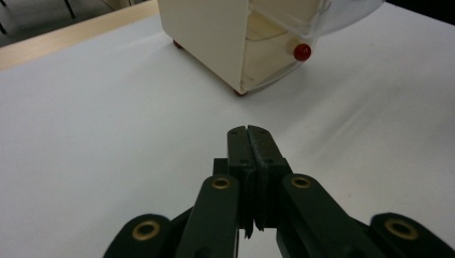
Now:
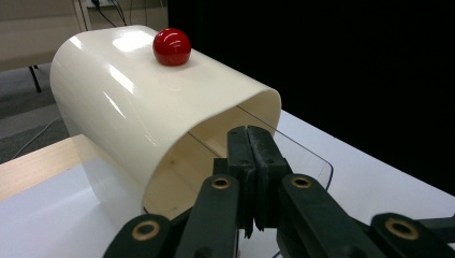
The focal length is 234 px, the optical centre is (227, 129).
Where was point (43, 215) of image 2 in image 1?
[120, 51]
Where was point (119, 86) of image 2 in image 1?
out of view
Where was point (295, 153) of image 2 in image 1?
out of view
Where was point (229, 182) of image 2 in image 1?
on the gripper
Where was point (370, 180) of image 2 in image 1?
[436, 38]
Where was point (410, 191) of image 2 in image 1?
out of view
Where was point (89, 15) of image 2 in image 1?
out of view
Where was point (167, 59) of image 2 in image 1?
out of view
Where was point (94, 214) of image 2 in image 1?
[163, 52]
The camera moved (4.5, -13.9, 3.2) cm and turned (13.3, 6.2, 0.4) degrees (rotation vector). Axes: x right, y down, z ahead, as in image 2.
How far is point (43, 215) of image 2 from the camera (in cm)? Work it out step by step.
Match in image 1: (120, 51)
Lens distortion: small
Corrected for the turn = (120, 51) rotated by (-13.3, -6.2, -0.4) degrees = (94, 106)
Disparity in y = 106 − 215 = -109 px
Pixels from centre = 106 − 129 = -23 px
Depth = (focal length × move down − pixels from centre × move ahead) / disparity = (234 × (-13.9) − (-23) × 3.2) / (-109) = (-3252.6 − (-73.6)) / (-109) = -3179 / (-109) = 29.2 cm
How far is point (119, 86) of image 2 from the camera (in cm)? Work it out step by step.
Match in image 1: out of view, so can't triangulate
Estimated depth ≈ 14.5 cm
